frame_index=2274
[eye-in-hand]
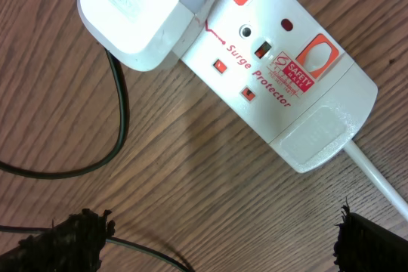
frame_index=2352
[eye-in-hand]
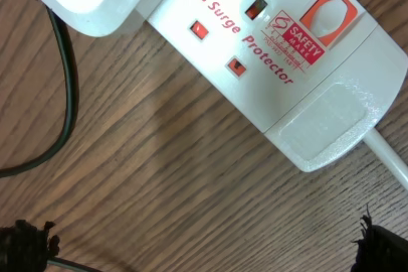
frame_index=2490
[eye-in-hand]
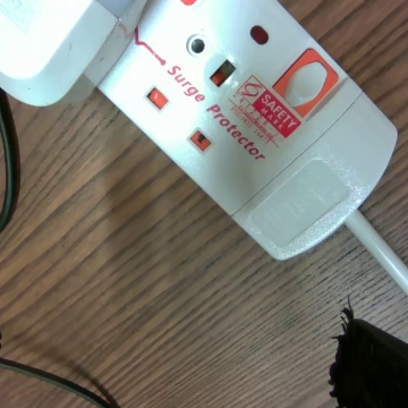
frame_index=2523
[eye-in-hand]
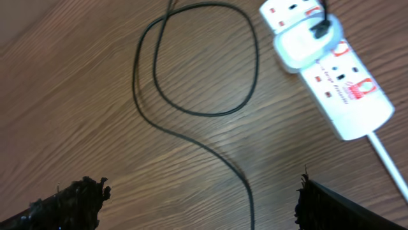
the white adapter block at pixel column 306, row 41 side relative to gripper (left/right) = right
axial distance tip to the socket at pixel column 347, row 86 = 6.5 inches
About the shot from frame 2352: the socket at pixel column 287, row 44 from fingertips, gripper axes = 1.3 inches right, 1.8 inches up, 2.4 inches forward
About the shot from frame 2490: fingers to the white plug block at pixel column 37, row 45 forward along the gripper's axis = 1.6 inches
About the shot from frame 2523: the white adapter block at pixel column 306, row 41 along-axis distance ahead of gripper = 6.7 inches
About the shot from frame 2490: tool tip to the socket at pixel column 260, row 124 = 3.1 inches
